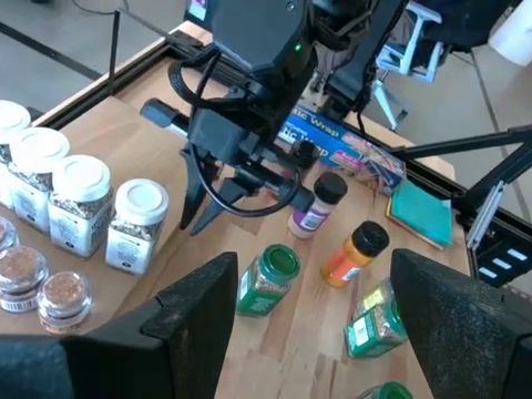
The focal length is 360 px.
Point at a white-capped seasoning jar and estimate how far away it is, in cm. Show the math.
Pixel: (141, 194)
Edge pixels: (113, 219), (160, 231)
Span in pixels = sqrt((160 - 113)^2 + (231 - 219)^2) = 49 px
Real span ≈ 4.3 cm
Distance = focal length * real span / span in pixels = 360 * 4.3 / 49 = 31.6 cm
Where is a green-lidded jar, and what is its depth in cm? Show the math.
Pixel: (274, 267)
Edge pixels: (248, 268), (283, 295)
Span in pixels = sqrt((283 - 248)^2 + (295 - 268)^2) = 44 px
Real span ≈ 5.0 cm
Distance = focal length * real span / span in pixels = 360 * 5.0 / 44 = 40.9 cm
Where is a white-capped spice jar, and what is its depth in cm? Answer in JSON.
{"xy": [40, 147], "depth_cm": 30.9}
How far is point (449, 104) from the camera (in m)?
3.395
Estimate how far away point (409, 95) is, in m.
3.175
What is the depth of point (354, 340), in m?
0.467
